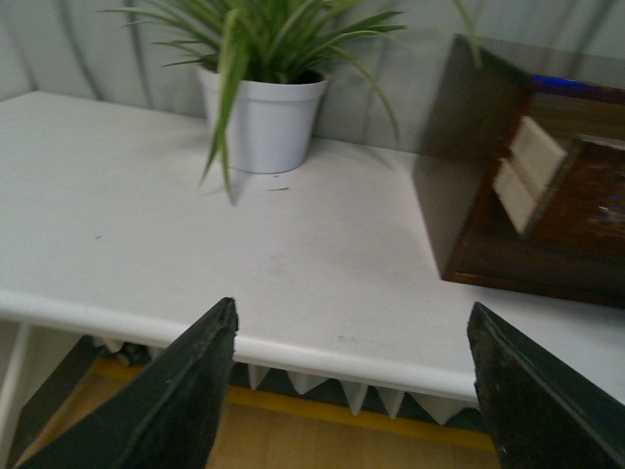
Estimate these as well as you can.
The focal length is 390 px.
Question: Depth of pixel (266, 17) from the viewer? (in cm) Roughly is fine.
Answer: About 49 centimetres

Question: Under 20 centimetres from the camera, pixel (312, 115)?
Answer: No

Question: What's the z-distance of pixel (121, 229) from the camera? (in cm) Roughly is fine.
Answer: About 43 centimetres

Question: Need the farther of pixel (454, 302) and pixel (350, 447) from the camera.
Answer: Pixel (350, 447)

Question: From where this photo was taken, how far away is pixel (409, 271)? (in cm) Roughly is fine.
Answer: About 43 centimetres

